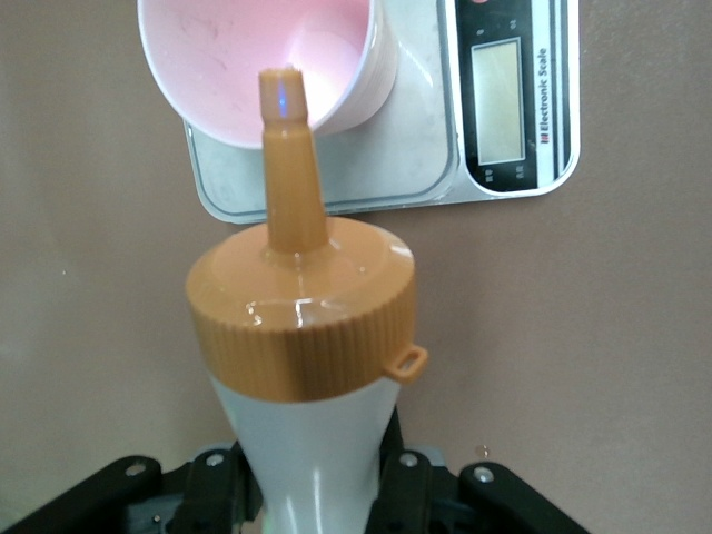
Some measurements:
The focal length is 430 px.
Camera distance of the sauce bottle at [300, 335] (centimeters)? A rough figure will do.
8 centimeters
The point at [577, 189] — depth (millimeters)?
220 millimeters
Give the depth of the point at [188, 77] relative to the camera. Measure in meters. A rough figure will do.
0.14 meters
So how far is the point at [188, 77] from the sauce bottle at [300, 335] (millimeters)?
113 millimeters
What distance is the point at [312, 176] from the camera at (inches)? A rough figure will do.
3 inches
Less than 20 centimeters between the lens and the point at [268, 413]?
yep
